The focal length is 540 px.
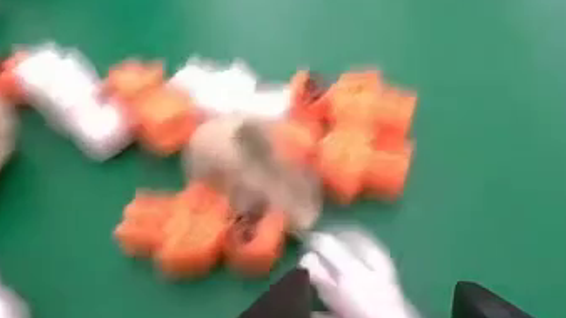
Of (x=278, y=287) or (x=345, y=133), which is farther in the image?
(x=345, y=133)

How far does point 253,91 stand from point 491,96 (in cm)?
7.0

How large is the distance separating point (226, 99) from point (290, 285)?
6.0 cm

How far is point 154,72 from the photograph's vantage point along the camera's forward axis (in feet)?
0.471

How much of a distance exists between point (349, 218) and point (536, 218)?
46 mm

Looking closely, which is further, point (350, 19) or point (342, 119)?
point (350, 19)

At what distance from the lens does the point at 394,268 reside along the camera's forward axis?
11.8 centimetres

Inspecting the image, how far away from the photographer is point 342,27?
0.182 m

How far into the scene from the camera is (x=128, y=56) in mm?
173

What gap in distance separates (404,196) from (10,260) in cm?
9.1

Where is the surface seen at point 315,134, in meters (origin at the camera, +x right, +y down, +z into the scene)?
(0.008, -0.006, 0.136)

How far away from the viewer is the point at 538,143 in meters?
0.145

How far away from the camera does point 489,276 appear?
11.5cm

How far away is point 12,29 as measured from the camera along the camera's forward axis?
0.599 ft

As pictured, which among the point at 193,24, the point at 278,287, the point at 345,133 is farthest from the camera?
the point at 193,24

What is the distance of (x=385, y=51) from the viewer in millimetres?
174

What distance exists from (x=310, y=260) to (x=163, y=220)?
3.3cm

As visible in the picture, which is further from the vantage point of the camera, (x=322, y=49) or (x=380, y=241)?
(x=322, y=49)

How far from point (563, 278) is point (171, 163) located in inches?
3.85

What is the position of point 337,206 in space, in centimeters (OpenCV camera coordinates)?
(1.3, 1.2, 13.0)

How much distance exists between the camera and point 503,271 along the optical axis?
0.116 metres

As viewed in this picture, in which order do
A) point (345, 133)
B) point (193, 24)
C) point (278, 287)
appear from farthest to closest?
point (193, 24)
point (345, 133)
point (278, 287)

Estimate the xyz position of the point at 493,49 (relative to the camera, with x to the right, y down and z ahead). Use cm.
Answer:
(6.8, -3.5, 17.4)
